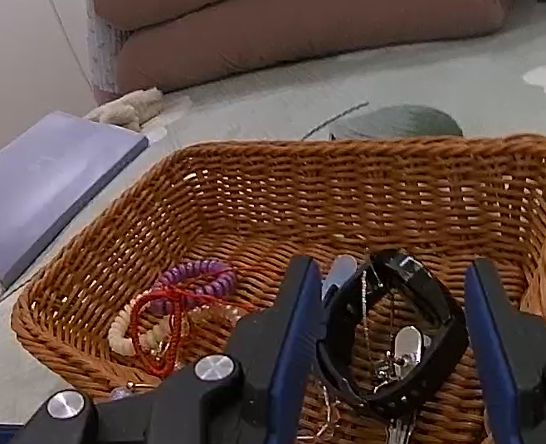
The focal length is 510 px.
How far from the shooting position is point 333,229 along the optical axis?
0.307 metres

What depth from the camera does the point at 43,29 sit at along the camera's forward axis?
1.327 m

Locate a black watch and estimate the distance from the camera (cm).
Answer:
[397, 344], 20.6 cm

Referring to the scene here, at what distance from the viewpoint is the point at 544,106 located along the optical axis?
350 mm

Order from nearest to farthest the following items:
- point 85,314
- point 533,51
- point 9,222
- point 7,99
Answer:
1. point 85,314
2. point 533,51
3. point 9,222
4. point 7,99

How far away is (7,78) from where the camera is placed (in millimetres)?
1254

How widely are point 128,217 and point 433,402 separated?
9.15 inches

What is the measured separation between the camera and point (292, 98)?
1.826 ft

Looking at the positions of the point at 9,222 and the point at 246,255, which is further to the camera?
the point at 9,222

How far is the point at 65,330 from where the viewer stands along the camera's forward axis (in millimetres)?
292

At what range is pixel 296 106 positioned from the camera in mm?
532

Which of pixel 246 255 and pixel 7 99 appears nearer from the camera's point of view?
pixel 246 255

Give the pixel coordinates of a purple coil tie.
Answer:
(197, 276)

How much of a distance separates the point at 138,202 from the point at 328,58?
0.377 metres

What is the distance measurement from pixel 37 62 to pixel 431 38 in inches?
47.42

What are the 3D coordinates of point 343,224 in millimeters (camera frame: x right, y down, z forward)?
(41, 2, 301)

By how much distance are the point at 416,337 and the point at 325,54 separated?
0.504 meters

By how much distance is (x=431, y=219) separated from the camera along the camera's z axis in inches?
10.44

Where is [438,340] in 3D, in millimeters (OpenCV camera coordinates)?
(59, 46, 180)
